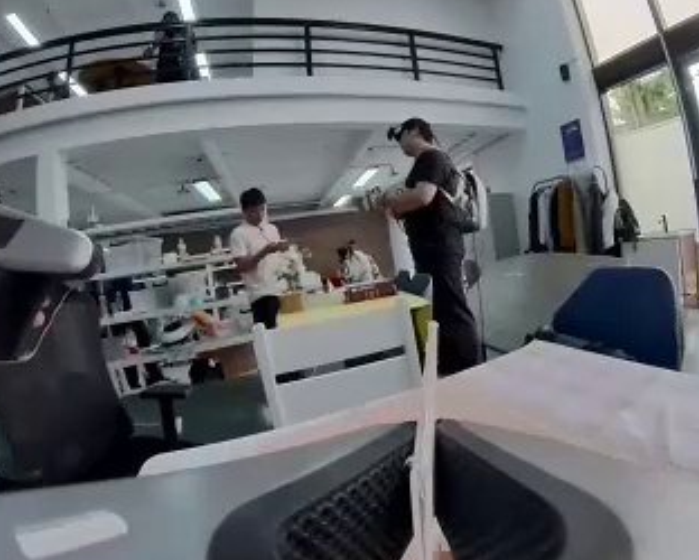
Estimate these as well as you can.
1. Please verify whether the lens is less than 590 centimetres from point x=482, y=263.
Yes.
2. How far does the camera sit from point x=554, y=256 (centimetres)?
Its depth is about 267 centimetres.
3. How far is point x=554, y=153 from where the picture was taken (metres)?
I'd estimate 3.37 metres.
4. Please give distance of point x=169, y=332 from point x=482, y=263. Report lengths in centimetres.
It comes to 369 centimetres.
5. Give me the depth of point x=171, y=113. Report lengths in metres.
Close to 2.97 metres.
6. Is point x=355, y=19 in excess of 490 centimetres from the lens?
No.
